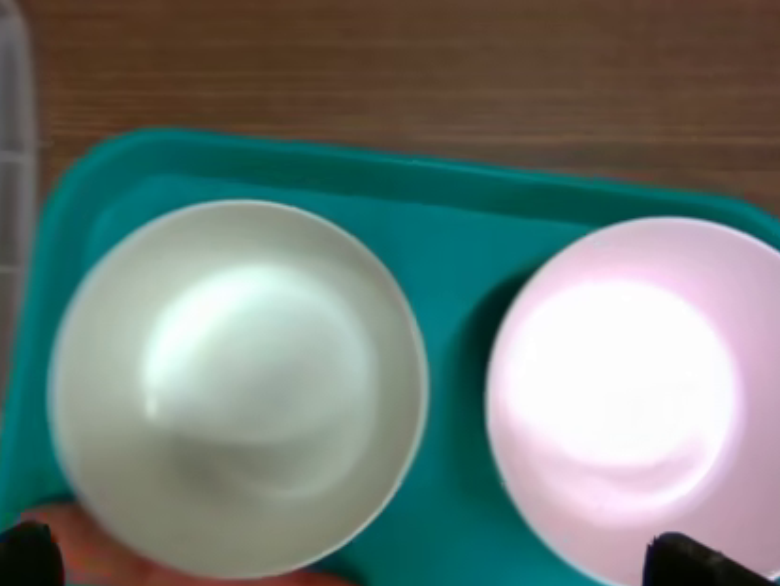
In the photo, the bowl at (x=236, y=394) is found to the left of the gripper.
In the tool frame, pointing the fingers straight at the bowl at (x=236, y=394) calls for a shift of 1.7 inches left and 1.9 inches down.
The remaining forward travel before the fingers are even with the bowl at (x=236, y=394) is 5.1 inches.
